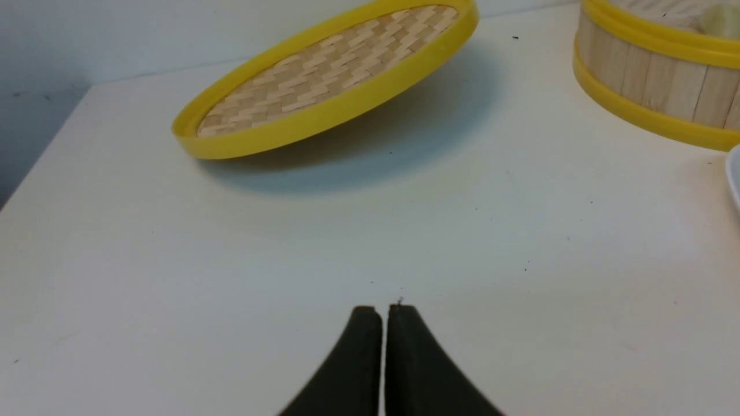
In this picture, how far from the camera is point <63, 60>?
53.6 cm

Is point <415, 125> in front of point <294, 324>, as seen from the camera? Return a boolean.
false

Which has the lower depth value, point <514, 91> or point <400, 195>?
point <400, 195>

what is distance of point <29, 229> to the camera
37.2 cm

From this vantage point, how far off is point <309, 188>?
36.0 cm

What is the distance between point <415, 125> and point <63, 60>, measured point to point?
38.4 cm

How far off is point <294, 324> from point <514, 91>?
26.3 cm

